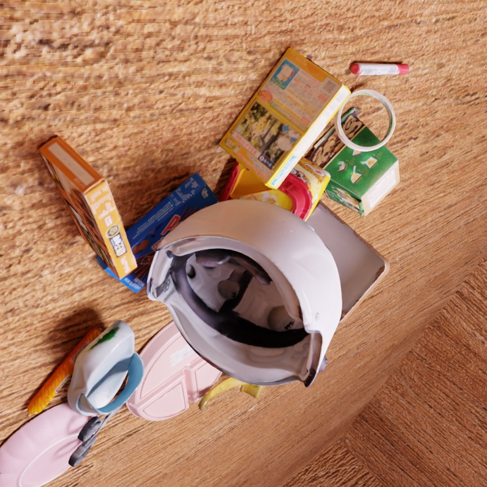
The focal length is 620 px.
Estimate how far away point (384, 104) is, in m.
0.87
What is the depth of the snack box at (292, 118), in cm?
71.8
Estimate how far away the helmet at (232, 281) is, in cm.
73.0
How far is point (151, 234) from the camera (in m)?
0.74
